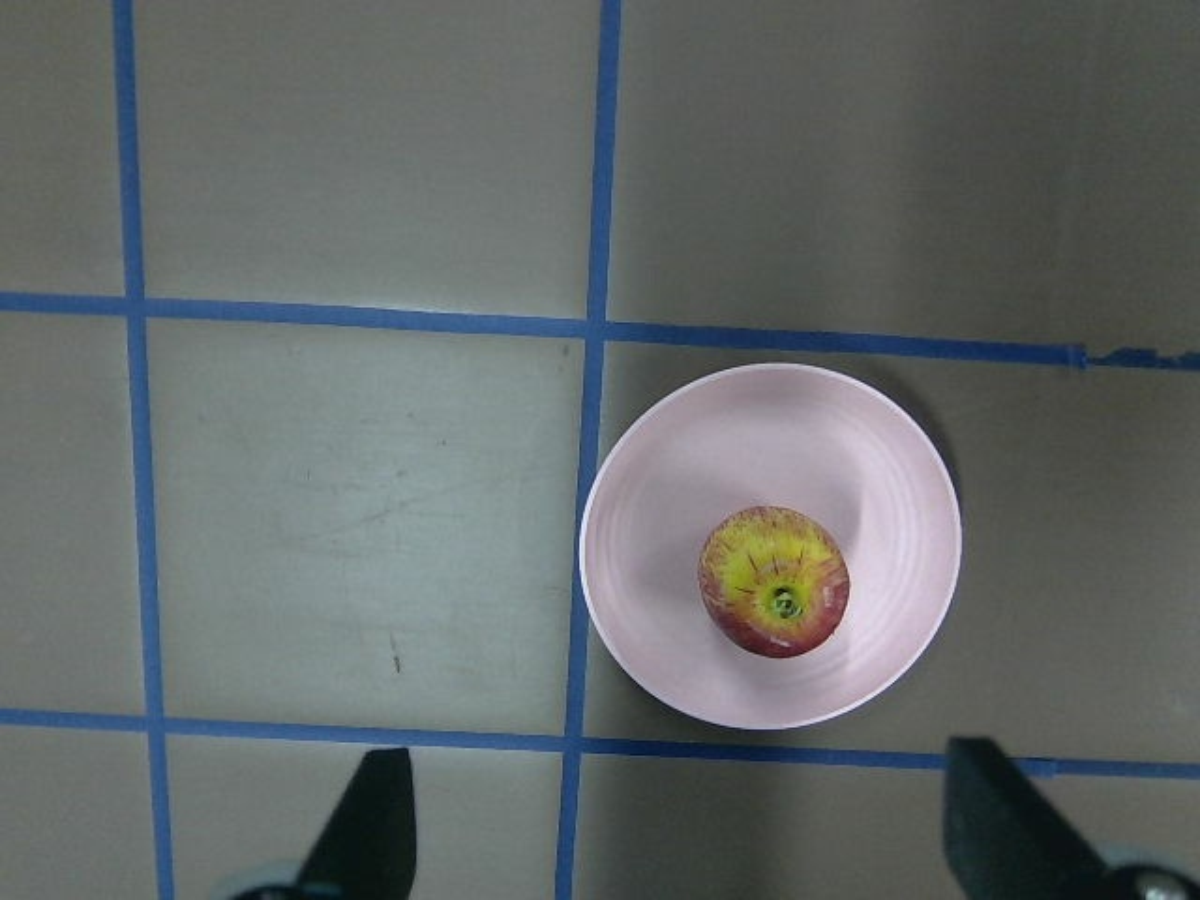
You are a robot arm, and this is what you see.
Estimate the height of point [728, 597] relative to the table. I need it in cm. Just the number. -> 7.1
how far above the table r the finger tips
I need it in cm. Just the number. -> 31.6
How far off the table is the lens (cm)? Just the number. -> 46.1
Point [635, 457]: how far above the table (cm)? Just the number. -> 1.5
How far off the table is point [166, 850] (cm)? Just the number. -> 0.0
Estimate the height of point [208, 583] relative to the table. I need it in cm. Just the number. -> 0.0
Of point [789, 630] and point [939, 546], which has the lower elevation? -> point [939, 546]
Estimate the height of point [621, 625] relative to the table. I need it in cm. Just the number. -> 1.7
